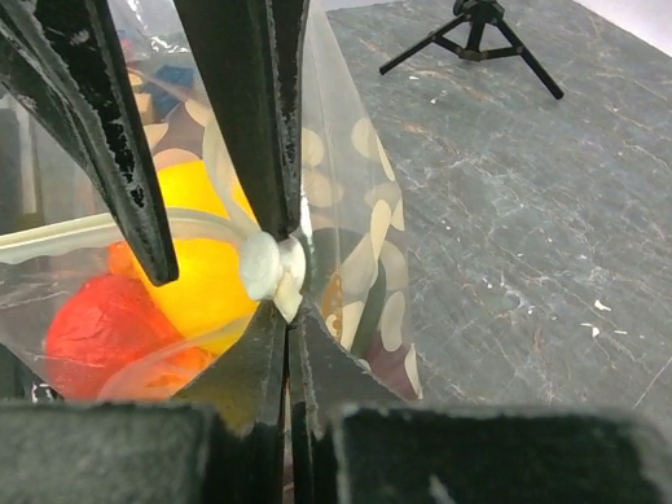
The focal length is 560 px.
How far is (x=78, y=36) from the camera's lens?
0.078 m

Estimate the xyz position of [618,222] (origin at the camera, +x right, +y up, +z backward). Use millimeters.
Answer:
(224, 24, -462)

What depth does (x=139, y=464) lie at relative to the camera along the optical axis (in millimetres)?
31

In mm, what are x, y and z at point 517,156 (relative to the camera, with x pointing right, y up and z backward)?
(162, 86, -513)

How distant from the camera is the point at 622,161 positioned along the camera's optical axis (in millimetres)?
521

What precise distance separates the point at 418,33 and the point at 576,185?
0.297 m

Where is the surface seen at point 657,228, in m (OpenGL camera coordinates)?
(0.253, 0.019, -0.461)

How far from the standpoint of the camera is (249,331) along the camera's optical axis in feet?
0.367

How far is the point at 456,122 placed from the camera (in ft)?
1.784

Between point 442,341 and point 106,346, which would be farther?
point 442,341

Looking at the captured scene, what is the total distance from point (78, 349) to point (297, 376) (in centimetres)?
13.8

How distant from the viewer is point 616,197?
0.485 m

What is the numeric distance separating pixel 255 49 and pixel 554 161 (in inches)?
18.41

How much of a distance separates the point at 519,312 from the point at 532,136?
219mm

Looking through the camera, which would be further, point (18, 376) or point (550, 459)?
point (18, 376)

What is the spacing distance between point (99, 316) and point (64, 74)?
131mm

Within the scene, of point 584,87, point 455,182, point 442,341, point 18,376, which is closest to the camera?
point 18,376

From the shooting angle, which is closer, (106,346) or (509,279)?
(106,346)

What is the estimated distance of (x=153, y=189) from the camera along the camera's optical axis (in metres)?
0.100

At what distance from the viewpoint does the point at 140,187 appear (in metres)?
0.097

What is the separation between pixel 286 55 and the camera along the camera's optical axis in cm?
10.0

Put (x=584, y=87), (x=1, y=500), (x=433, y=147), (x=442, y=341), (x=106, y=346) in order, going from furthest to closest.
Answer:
(x=584, y=87), (x=433, y=147), (x=442, y=341), (x=106, y=346), (x=1, y=500)

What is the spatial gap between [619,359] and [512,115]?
27.8 cm
